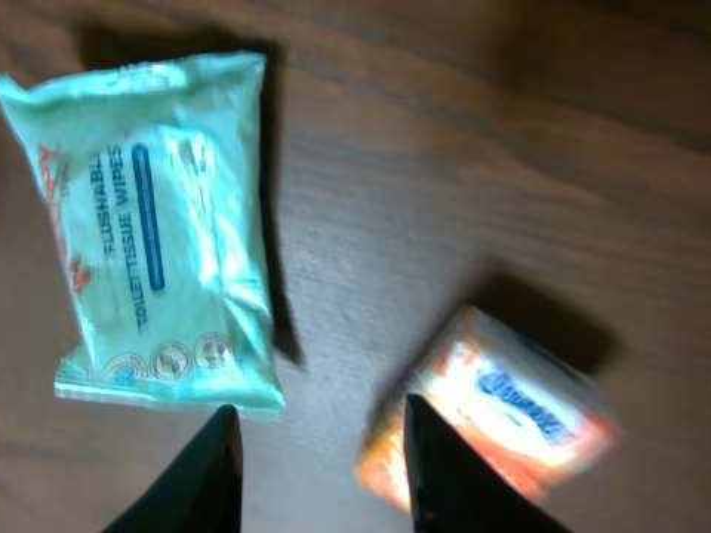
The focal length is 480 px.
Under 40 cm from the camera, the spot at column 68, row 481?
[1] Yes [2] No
1
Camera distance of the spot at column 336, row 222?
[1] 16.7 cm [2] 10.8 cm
1
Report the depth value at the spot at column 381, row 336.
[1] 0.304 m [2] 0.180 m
2
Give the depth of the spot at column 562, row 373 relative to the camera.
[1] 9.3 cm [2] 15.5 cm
2
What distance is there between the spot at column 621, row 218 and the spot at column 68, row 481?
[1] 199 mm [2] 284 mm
2
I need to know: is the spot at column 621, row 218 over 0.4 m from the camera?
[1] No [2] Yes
1
